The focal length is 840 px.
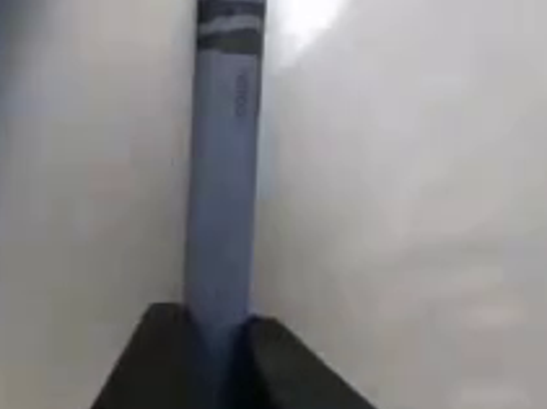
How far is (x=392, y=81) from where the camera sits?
0.139 meters

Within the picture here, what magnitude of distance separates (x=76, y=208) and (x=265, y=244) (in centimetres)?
3.0

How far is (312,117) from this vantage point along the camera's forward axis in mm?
137

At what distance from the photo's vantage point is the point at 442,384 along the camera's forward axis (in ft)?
0.454

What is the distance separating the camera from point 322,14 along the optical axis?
0.451 ft

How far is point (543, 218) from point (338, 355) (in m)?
0.039

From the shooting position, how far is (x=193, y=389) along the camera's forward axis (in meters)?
0.081

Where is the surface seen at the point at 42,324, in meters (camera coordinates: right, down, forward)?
(-0.036, 0.019, 0.128)

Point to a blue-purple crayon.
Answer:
(224, 133)

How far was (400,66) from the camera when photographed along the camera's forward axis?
13.9 cm

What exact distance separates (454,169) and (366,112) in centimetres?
1.7

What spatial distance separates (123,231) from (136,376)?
5.0cm

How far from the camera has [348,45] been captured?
0.453ft

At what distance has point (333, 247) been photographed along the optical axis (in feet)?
0.447

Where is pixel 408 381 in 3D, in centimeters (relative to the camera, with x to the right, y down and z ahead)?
(2.0, 2.8, 13.7)
